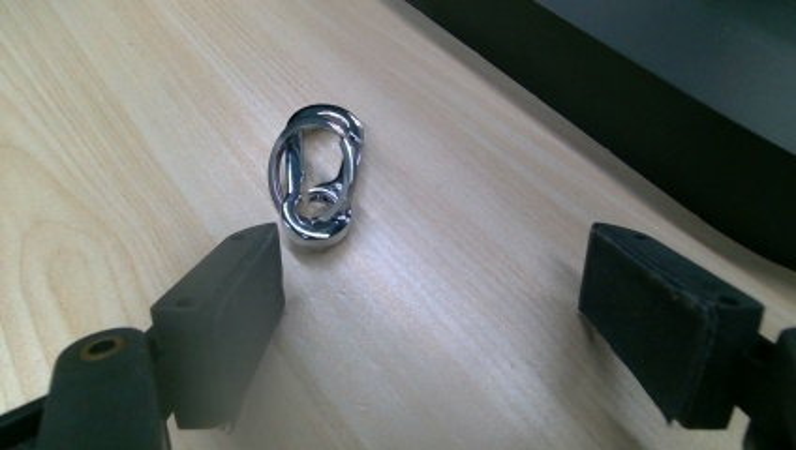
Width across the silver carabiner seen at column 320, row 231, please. 2.3 cm.
